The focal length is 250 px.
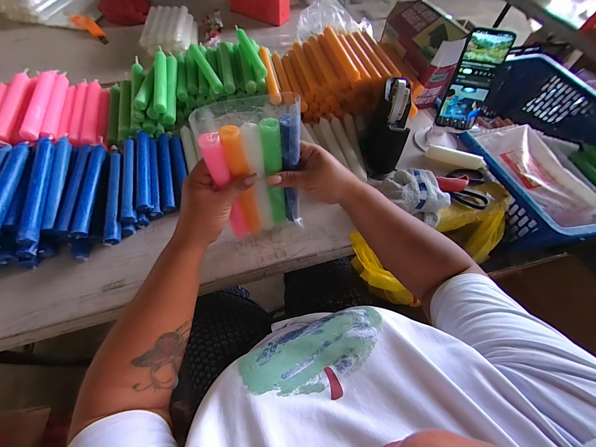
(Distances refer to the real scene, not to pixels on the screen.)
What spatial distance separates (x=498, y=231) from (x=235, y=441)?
0.601m

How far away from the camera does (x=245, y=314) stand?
21.66 inches

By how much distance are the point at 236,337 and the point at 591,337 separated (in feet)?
3.603

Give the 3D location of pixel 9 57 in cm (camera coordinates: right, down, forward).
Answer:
(-79.0, -45.4, 69.5)

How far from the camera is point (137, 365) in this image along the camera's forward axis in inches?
10.41

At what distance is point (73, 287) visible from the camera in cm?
39.0

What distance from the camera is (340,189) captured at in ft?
1.072

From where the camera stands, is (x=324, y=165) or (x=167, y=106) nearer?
(x=324, y=165)

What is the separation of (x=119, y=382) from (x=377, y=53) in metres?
0.767

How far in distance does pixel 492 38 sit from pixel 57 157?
79.8 centimetres

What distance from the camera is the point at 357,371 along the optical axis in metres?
0.230

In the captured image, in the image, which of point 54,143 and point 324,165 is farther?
point 54,143

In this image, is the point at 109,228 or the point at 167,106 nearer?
the point at 109,228

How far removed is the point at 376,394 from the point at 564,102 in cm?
100.1

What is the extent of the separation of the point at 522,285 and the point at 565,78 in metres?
0.647

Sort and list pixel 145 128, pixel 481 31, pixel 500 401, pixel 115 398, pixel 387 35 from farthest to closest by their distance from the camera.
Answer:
pixel 387 35
pixel 145 128
pixel 481 31
pixel 115 398
pixel 500 401

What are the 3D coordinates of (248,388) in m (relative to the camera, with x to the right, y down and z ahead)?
(-0.046, 0.151, 0.233)

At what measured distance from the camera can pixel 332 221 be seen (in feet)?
1.533

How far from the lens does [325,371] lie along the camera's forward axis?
24.0 cm

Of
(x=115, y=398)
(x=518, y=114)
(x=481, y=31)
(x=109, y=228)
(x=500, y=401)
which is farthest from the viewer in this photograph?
(x=518, y=114)

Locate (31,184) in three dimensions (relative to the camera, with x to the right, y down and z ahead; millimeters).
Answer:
(-426, -62, 406)

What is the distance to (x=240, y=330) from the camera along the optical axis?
510mm

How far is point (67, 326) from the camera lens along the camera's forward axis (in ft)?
1.260
